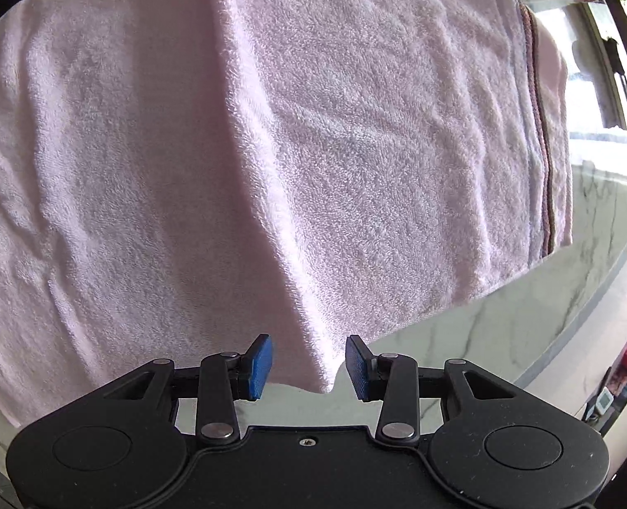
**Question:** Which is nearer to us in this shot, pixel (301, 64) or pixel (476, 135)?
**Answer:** Pixel (301, 64).

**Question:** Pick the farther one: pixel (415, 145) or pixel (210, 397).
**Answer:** Pixel (415, 145).

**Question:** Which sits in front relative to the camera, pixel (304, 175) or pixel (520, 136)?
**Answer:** Pixel (304, 175).

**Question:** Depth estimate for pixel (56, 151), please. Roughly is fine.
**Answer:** 135 mm.

